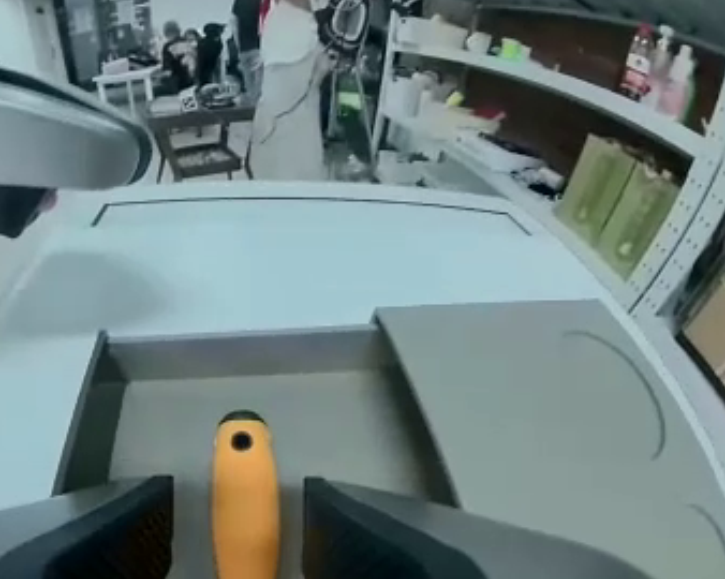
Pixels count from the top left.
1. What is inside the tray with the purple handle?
The handle there is orange, not purple.
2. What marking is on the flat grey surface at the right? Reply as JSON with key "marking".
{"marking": "curved line"}
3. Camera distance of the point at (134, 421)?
12.1 cm
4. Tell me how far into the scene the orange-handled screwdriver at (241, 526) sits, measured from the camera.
8.8 cm
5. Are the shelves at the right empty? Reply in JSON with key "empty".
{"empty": false}
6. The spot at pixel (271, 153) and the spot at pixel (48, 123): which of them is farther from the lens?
the spot at pixel (271, 153)
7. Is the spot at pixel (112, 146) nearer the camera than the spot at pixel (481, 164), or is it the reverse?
the spot at pixel (112, 146)
